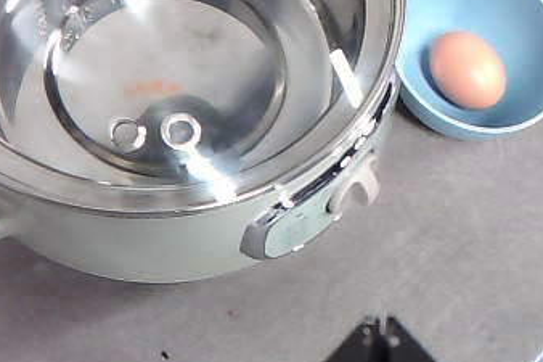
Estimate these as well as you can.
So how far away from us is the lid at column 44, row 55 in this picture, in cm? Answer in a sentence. The lid at column 44, row 55 sits 42.4 centimeters from the camera.
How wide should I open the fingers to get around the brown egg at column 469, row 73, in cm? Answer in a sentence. Measured across, the brown egg at column 469, row 73 comes to 5.0 centimeters.
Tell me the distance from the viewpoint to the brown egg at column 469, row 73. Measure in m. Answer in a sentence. Seen from the camera, the brown egg at column 469, row 73 lies at a depth of 0.482 meters.
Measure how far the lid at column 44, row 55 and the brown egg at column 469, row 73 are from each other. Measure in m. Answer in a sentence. The lid at column 44, row 55 and the brown egg at column 469, row 73 are 0.260 meters apart.
